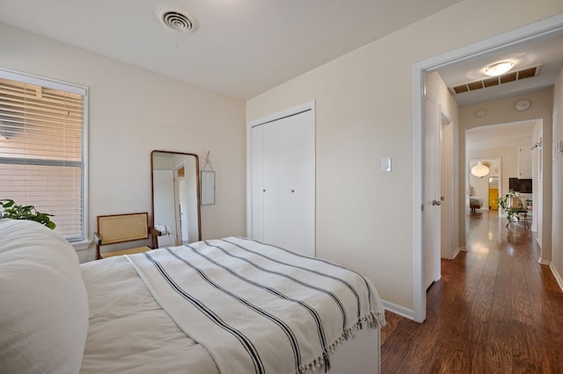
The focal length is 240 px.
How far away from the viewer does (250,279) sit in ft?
4.22

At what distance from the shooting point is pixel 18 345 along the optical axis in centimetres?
44

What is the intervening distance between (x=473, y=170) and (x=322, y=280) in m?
10.6

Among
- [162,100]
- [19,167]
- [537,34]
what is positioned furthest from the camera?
[162,100]

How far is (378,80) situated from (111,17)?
238 cm

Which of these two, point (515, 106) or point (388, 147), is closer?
point (388, 147)

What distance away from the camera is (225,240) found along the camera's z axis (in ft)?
6.72

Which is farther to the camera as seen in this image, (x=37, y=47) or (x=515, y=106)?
(x=515, y=106)

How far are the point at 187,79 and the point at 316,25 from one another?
5.99ft

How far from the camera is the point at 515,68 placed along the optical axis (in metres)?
2.73

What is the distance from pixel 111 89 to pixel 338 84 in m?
2.46

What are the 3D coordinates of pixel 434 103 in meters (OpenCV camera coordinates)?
(1.73, -0.95, 2.72)

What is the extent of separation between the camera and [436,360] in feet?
5.27

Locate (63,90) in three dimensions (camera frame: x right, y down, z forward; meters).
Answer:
(-2.13, -0.94, 2.35)

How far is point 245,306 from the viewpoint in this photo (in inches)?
39.6

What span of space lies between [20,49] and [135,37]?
3.20 ft

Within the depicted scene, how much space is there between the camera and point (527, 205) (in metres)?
6.74

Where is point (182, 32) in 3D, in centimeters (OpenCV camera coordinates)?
(-90, -140, 217)

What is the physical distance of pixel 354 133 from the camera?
2.48 m

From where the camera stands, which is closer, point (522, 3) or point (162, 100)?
point (522, 3)

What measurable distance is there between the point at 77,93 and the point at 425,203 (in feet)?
11.7

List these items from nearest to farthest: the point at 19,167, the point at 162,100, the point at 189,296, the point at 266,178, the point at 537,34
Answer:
the point at 189,296 < the point at 537,34 < the point at 19,167 < the point at 162,100 < the point at 266,178

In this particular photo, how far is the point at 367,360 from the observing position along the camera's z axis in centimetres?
125
